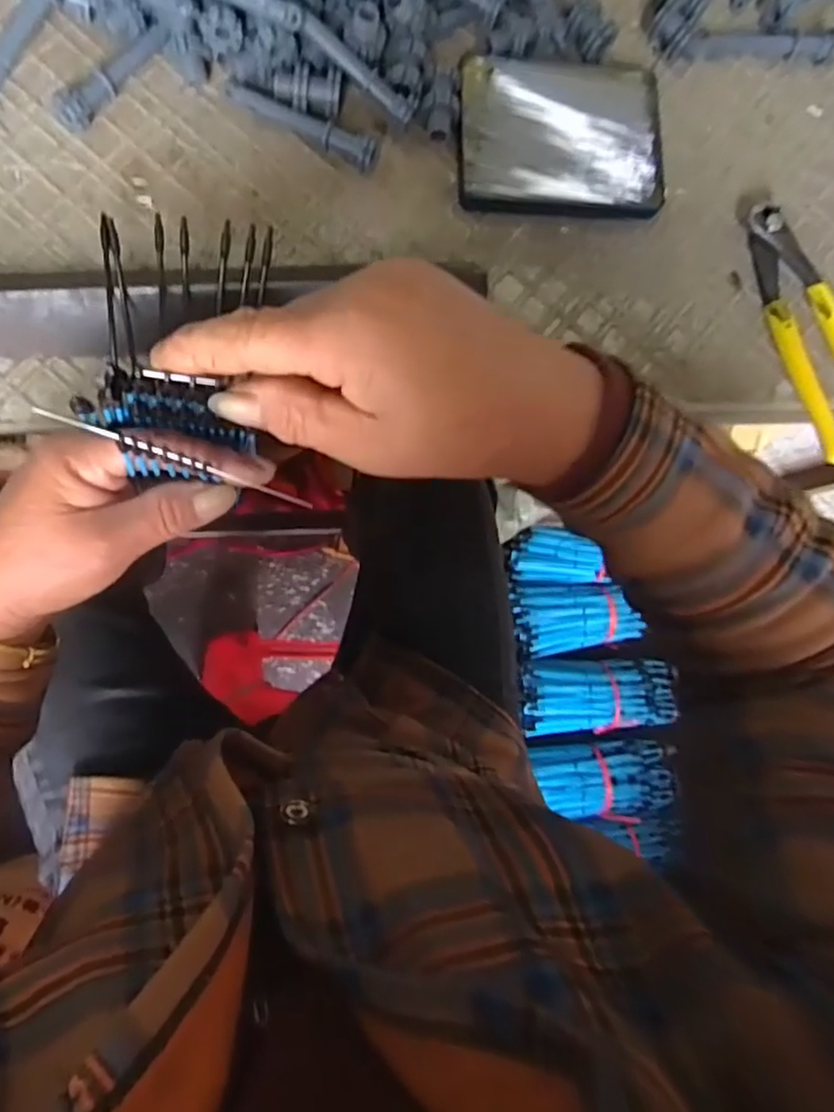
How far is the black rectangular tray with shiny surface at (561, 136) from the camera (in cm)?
39.2
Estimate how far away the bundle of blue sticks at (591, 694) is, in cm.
105.7
